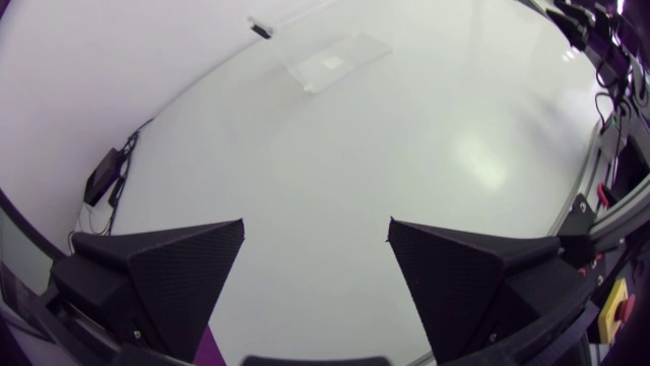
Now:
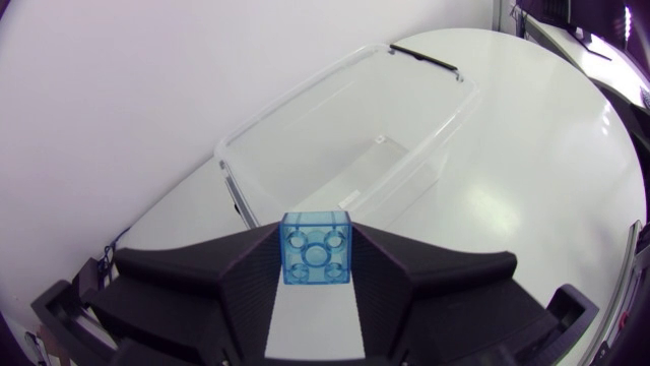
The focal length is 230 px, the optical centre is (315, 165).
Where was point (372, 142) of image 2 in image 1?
[350, 36]
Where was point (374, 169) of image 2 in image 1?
[349, 47]
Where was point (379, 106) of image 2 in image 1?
[359, 20]
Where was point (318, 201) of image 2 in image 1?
[309, 64]
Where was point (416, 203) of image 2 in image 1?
[376, 62]
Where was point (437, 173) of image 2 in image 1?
[393, 49]
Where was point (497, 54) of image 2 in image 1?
out of view
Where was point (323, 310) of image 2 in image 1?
[304, 118]
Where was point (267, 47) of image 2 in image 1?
out of view
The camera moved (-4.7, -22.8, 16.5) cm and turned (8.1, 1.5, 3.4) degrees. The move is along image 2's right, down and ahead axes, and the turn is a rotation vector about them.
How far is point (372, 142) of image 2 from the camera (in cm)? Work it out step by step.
Same point in image 1: (350, 36)
Lens distortion: too large to triangulate
Estimated depth ≈ 42.6 cm
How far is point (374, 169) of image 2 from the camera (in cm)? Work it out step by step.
Same point in image 1: (349, 47)
Lens distortion: too large to triangulate
Estimated depth ≈ 39.0 cm
